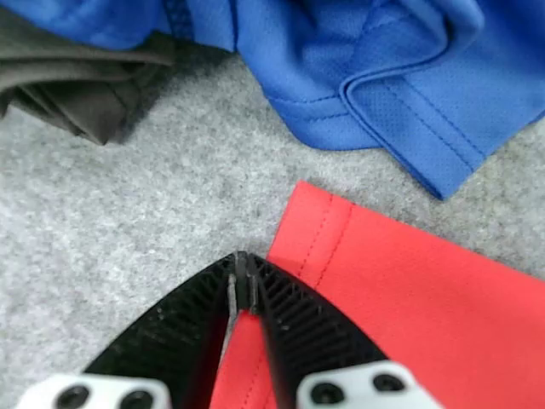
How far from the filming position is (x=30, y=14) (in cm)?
7.4

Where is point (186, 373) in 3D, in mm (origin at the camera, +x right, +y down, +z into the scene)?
(-15, 35, 78)

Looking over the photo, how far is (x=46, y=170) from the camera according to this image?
0.12m

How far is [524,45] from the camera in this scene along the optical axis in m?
0.11

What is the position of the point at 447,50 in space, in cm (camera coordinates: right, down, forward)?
(4.2, -3.4, 8.9)

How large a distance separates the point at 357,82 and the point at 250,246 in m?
0.06

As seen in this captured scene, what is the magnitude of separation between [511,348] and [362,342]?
0.07m

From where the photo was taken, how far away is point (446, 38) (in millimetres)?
84

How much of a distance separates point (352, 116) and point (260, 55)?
3.6 cm

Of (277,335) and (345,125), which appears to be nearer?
(277,335)

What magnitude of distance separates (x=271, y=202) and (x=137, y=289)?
2.05 inches

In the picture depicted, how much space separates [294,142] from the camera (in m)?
0.12

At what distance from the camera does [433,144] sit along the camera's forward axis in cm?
12.1

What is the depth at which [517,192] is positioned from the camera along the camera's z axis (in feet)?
0.42

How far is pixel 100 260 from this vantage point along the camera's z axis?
126 millimetres

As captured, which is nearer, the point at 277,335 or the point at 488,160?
the point at 277,335

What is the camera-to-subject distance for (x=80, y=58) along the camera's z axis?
0.08 metres

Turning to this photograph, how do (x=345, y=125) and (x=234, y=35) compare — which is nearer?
(x=234, y=35)

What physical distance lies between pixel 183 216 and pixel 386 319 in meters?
0.07

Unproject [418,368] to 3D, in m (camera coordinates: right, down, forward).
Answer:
(0.051, 0.054, 0.126)

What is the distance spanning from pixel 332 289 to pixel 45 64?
9.8cm
